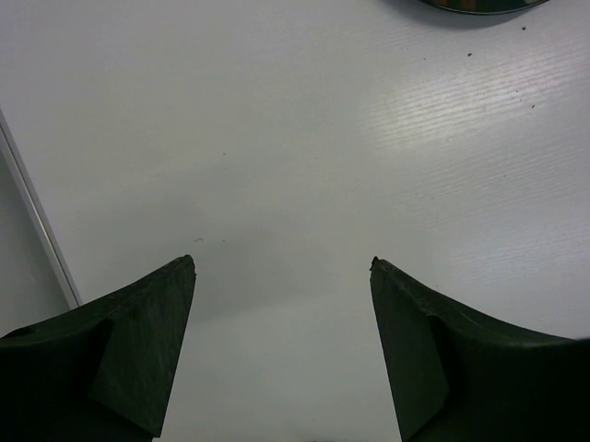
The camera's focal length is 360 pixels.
Between point <230, 293> and point <518, 342>, the greater distance from the camera belongs to point <230, 293>.
The estimated distance from point <509, 408> to point <373, 99> is 286 millimeters.
The range from the camera to point <495, 186> is 316 millimeters.
